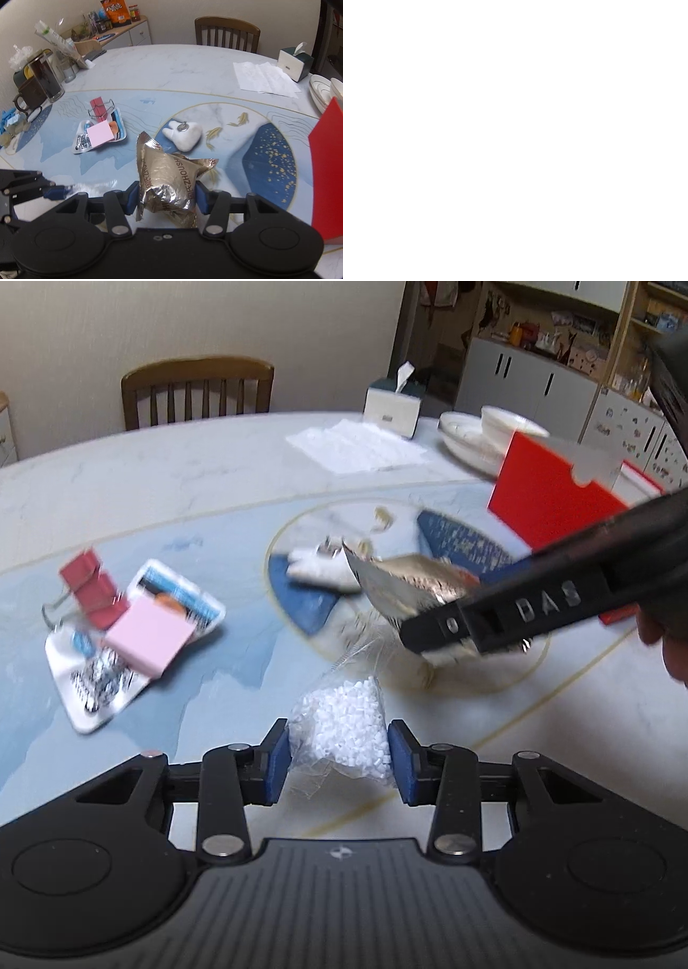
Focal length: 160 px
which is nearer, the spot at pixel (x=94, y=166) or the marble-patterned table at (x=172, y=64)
spot at pixel (x=94, y=166)

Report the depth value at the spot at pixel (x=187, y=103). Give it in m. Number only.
0.309

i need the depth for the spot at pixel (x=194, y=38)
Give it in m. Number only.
0.981

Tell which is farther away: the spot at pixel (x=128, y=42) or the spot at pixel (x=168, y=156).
spot at pixel (x=128, y=42)

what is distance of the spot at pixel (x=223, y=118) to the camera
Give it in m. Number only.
0.275

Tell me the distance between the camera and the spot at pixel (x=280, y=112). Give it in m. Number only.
0.270

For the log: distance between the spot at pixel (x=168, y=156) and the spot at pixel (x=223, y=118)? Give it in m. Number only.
0.176

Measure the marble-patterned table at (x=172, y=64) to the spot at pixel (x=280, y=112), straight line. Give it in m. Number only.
0.311

